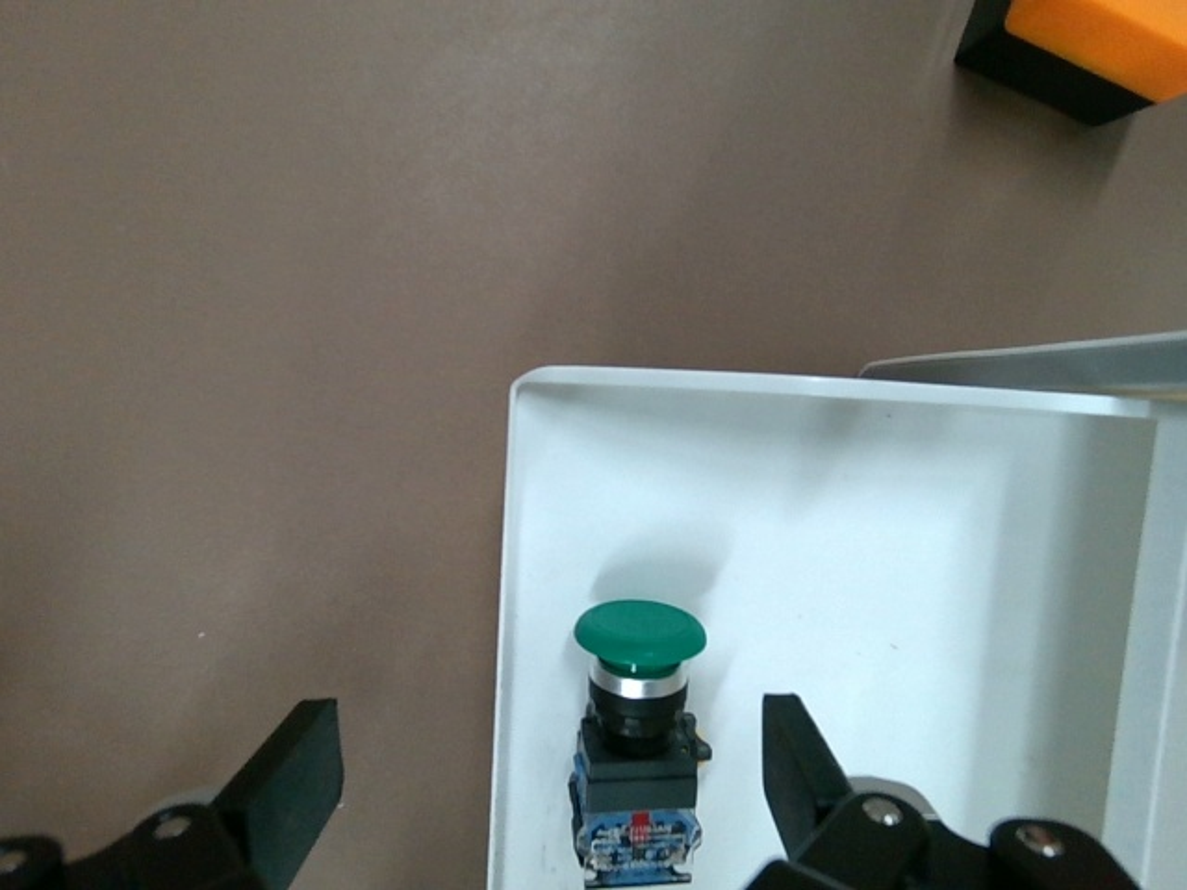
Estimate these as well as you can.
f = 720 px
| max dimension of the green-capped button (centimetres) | 4.1 |
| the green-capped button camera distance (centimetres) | 22.7 |
